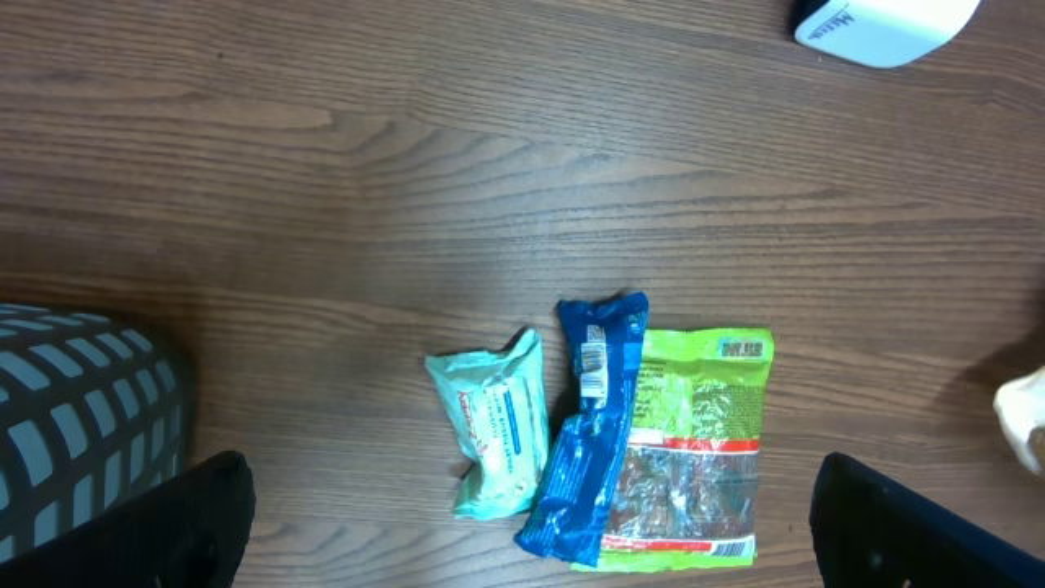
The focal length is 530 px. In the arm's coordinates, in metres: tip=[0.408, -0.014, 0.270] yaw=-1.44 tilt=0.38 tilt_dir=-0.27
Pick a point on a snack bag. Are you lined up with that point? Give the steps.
Snack bag: at (487, 383)
Going straight down, the gripper lands at: (460, 301)
Offset right in the picture ≈ 0.016 m
Offset up in the picture ≈ -0.049 m
Picture right, in the arm's axes = (cos(yaw), sin(yaw)) = (cos(-1.44), sin(-1.44)) = (0.130, -0.991)
Picture up, in the arm's axes = (-sin(yaw), cos(yaw)) = (0.991, 0.130)
Move = offset right × picture right + offset up × picture up = 0.016 × (0.130, -0.991) + (-0.049) × (0.991, 0.130) = (-0.046, -0.022) m
Target = tip + move = (0.408, -0.014) + (-0.046, -0.022) = (0.362, -0.036) m
Distance to move = √((-0.046)² + (-0.022)²) = 0.051 m
Lined up (within 0.02 m)? 0.051 ≥ 0.02, so no
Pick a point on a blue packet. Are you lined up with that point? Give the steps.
Blue packet: at (604, 325)
Going straight down, the gripper lands at: (460, 301)
Offset right in the picture ≈ 0.094 m
Offset up in the picture ≈ -0.013 m
Picture right, in the arm's axes = (cos(yaw), sin(yaw)) = (cos(-1.44), sin(-1.44)) = (0.130, -0.991)
Picture up, in the arm's axes = (-sin(yaw), cos(yaw)) = (0.991, 0.130)
Move = offset right × picture right + offset up × picture up = 0.094 × (0.130, -0.991) + (-0.013) × (0.991, 0.130) = (-0.001, -0.095) m
Target = tip + move = (0.408, -0.014) + (-0.001, -0.095) = (0.407, -0.109) m
Distance to move = √((-0.001)² + (-0.095)²) = 0.095 m
Lined up (within 0.02 m)? 0.095 ≥ 0.02, so no
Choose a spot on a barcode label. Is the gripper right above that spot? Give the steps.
Barcode label: at (727, 547)
Going straight down, the gripper lands at: (460, 301)
Offset right in the picture ≈ 0.194 m
Offset up in the picture ≈ -0.181 m
Picture right, in the arm's axes = (cos(yaw), sin(yaw)) = (cos(-1.44), sin(-1.44)) = (0.130, -0.991)
Picture up, in the arm's axes = (-sin(yaw), cos(yaw)) = (0.991, 0.130)
Move = offset right × picture right + offset up × picture up = 0.194 × (0.130, -0.991) + (-0.181) × (0.991, 0.130) = (-0.154, -0.216) m
Target = tip + move = (0.408, -0.014) + (-0.154, -0.216) = (0.254, -0.230) m
Distance to move = √((-0.154)² + (-0.216)²) = 0.265 m
Lined up (within 0.02 m)? 0.265 ≥ 0.02, so no
